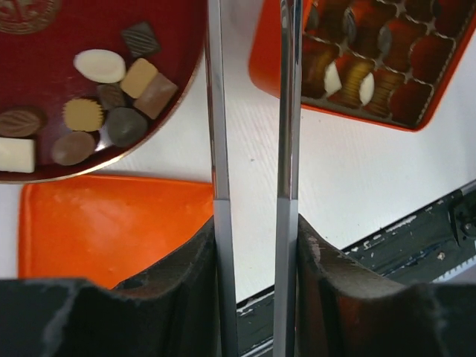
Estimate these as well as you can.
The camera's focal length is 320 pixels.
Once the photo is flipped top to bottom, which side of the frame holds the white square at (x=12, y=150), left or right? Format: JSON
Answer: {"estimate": "left"}
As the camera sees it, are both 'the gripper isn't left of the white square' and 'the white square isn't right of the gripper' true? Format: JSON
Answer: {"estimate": "yes"}
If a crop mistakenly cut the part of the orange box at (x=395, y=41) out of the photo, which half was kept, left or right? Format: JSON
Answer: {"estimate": "left"}
